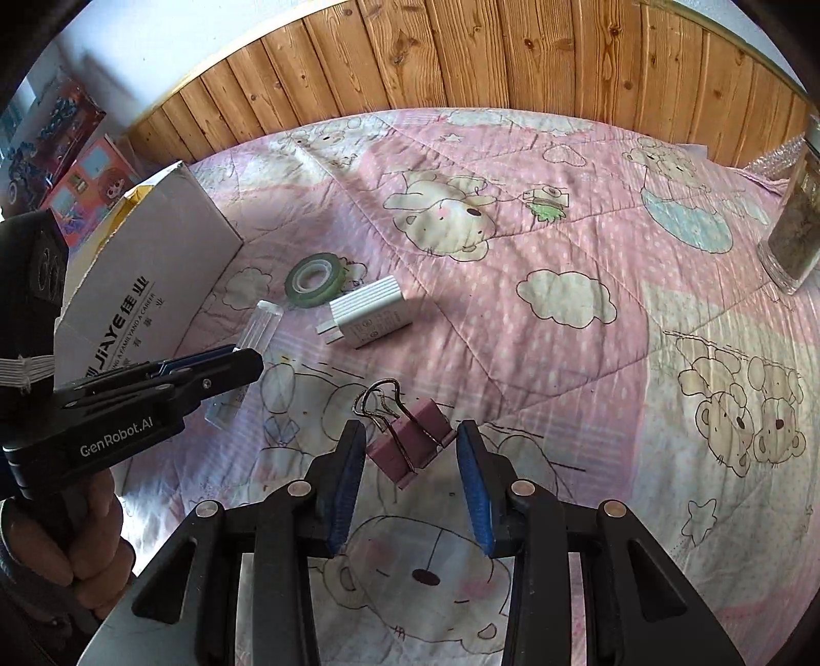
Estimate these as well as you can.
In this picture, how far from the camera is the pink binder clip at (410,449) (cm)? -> 12.3 cm
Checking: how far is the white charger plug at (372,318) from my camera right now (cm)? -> 18.1 cm
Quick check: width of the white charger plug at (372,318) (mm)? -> 32 mm
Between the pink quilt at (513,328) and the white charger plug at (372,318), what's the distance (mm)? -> 83 mm
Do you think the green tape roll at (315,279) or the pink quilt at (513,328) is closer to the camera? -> the pink quilt
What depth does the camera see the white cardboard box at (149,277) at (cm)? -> 19.6 cm
